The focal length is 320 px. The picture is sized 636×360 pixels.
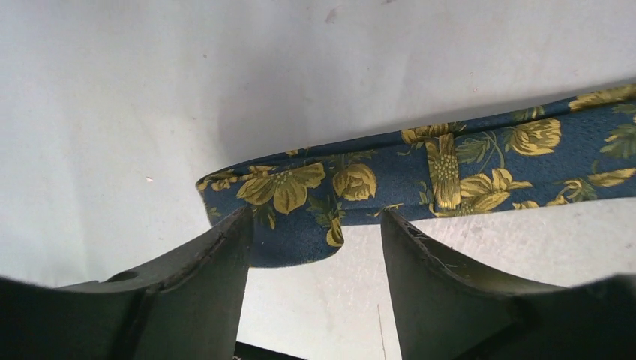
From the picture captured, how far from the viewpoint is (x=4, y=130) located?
0.22 metres

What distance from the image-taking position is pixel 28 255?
10.40 inches

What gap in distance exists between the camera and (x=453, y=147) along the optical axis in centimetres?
16.1

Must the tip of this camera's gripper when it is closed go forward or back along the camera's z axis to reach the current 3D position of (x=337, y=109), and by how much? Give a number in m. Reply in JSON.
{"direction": "forward", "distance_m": 0.031}

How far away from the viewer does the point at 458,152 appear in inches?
6.48

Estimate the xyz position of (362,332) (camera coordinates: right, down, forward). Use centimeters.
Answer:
(3.2, 11.3, 24.0)

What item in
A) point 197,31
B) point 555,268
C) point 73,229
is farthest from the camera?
point 73,229

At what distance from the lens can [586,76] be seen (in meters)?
0.16

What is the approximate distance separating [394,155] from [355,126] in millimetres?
28

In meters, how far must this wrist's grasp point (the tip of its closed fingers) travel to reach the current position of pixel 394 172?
0.05

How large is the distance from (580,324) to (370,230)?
165 millimetres

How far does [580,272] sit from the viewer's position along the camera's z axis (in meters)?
0.20

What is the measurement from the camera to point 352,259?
217 millimetres

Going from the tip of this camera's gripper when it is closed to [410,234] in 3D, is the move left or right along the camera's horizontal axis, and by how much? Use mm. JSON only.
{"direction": "right", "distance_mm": 33}

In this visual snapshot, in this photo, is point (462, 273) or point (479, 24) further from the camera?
point (479, 24)

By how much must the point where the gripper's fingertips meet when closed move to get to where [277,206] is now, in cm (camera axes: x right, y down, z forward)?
(-1.7, -0.6, 0.0)

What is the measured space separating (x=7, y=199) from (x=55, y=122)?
88 mm

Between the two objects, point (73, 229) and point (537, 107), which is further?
point (73, 229)

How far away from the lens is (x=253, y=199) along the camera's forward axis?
15.2cm

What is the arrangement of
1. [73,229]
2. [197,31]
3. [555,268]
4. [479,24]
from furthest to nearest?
[73,229] > [555,268] > [197,31] > [479,24]

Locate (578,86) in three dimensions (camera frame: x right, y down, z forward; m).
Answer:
(0.128, -0.047, 0.158)

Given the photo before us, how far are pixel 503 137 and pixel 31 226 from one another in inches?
13.22

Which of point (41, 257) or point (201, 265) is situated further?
point (41, 257)

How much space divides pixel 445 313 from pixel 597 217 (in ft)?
0.54

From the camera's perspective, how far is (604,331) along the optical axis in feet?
0.13

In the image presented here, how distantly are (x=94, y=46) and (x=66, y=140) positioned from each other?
71 millimetres

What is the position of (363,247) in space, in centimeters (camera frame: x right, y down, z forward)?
(2.8, 4.4, 21.2)
